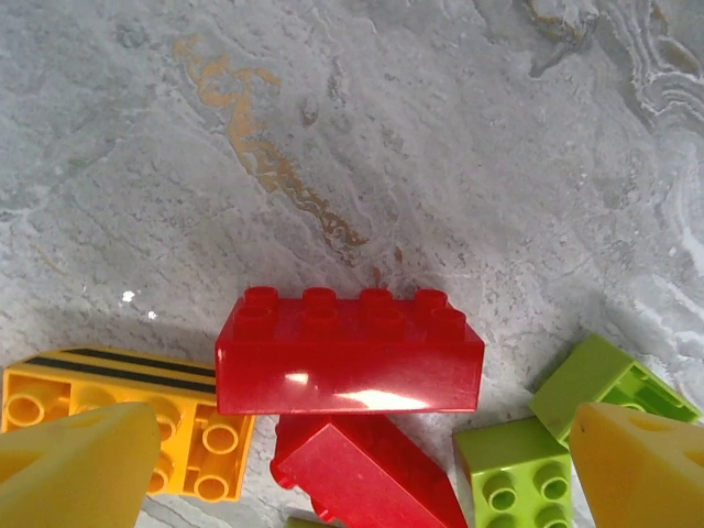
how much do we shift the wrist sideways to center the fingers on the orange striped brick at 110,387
Left by 6.5 cm
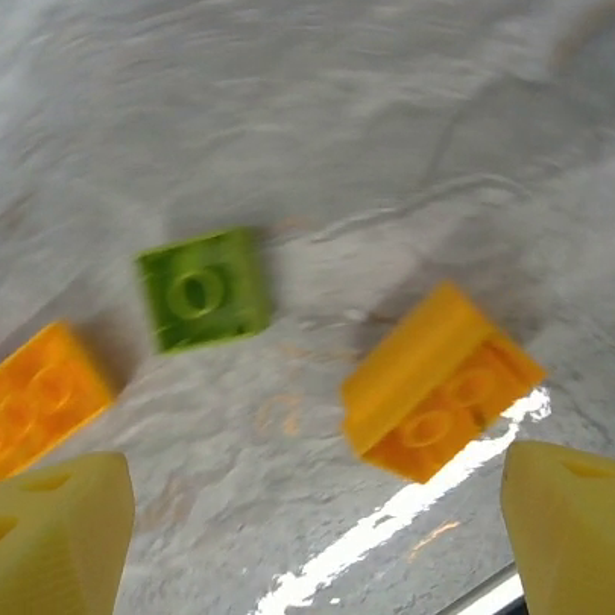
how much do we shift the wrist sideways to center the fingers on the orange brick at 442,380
Right by 3.2 cm
